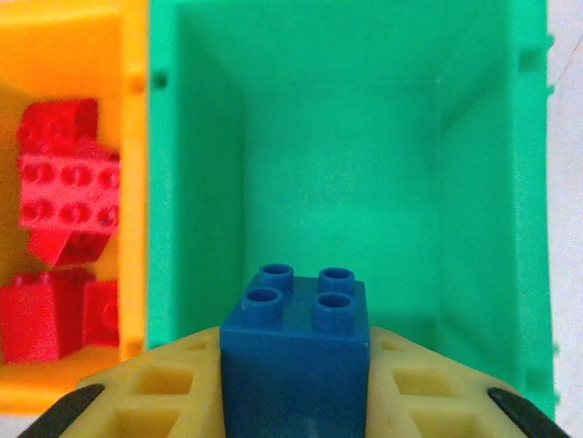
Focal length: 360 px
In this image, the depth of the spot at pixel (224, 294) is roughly 15.9 cm.
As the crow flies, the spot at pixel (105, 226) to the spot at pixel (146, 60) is 7.2 cm.
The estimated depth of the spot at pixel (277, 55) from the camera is 14.8 cm.
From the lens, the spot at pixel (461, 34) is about 13.2 cm away.
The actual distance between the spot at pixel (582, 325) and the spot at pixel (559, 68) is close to 12.0 cm.
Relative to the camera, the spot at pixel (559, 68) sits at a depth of 16.7 cm.
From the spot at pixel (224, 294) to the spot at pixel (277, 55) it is 10.5 cm.
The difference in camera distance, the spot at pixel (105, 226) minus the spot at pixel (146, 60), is 3.3 cm.
